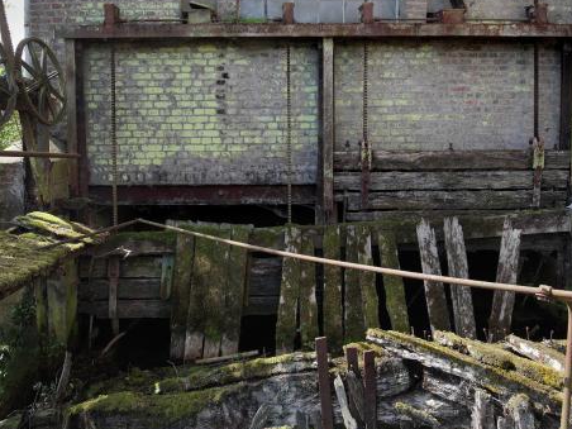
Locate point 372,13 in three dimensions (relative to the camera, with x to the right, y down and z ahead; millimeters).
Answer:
(1165, -2720, 7994)

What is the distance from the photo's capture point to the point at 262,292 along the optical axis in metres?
7.07

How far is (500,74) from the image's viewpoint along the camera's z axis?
8.39 m

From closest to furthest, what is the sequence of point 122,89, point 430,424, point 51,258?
point 430,424 < point 51,258 < point 122,89

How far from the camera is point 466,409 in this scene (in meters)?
3.63

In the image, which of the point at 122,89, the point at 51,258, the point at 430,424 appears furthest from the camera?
the point at 122,89

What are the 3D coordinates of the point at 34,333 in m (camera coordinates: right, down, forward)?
(-2.86, 1.35, 6.60)

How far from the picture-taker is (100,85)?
803 cm

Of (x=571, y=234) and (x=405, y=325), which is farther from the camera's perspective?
(x=571, y=234)

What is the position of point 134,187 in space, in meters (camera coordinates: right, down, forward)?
(-2.12, -0.37, 8.16)

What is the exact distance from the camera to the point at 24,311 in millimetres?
6653

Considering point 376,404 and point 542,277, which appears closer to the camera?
point 376,404

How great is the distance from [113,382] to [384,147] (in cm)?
470

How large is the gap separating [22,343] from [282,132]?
4261 millimetres

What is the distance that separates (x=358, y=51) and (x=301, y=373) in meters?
5.33

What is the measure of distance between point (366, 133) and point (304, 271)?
243 cm

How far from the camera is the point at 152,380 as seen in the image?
6.09 m

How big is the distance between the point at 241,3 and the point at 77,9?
7.50 feet

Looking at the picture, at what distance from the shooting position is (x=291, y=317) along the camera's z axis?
6693 mm

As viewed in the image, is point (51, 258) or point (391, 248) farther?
point (391, 248)

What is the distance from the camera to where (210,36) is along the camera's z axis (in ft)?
25.3

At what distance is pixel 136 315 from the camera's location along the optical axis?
23.4ft

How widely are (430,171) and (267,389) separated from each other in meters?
4.92
